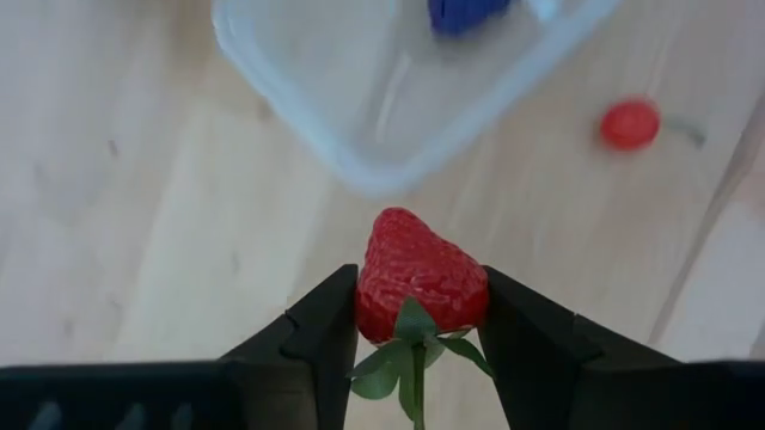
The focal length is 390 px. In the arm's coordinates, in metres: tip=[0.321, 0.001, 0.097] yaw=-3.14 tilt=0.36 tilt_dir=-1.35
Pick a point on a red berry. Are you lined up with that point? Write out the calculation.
Red berry: at (418, 266)
Going straight down, the gripper lands at: (421, 285)
Gap right in the image ≈ -0.001 m
Gap up in the image ≈ 0.008 m
Image right, in the arm's axes = (cos(yaw), sin(yaw)) = (cos(-3.14), sin(-3.14)) = (-1.000, -0.002)
Image up, in the arm's axes = (-sin(yaw), cos(yaw)) = (0.002, -1.000)
Move = gap right × image right + gap up × image up = -0.001 × (-1.000, -0.002) + 0.008 × (0.002, -1.000) = (0.001, -0.008) m
New position = tip + move = (0.321, 0.001) + (0.001, -0.008) = (0.322, -0.007) m
Distance to move = √(0.001² + (-0.008)²) = 0.008 m
Lined up (within 0.02 m)? 0.008 < 0.02, so yes
